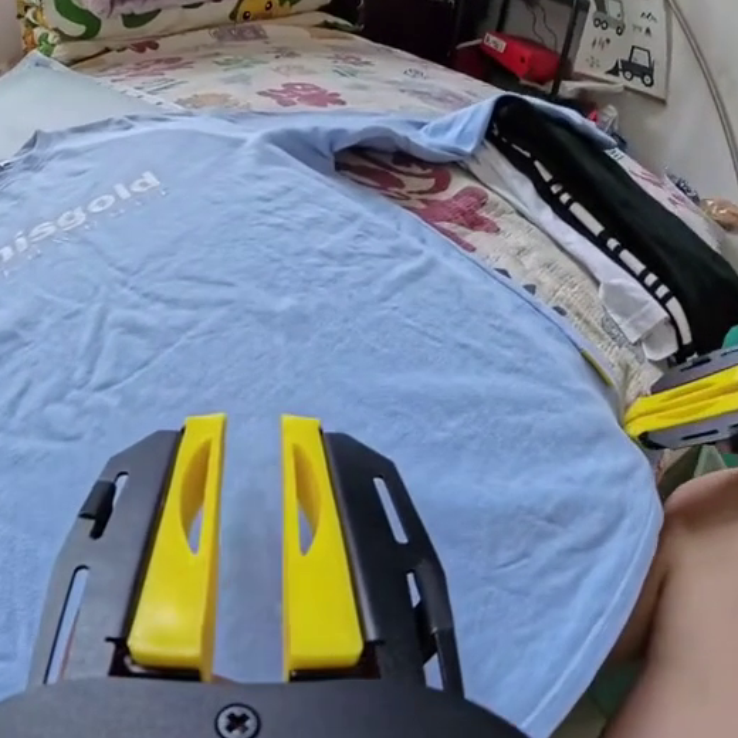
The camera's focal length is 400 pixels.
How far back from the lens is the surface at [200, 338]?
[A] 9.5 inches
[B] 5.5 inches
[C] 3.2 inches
A
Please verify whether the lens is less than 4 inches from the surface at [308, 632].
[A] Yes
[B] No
A
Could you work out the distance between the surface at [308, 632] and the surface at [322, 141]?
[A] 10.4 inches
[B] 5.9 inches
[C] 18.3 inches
C
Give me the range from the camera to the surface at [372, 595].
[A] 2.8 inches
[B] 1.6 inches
A
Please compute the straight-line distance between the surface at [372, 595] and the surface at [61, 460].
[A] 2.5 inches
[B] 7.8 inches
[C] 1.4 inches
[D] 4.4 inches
B
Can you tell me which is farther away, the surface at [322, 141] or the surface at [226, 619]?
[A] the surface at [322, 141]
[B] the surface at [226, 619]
A
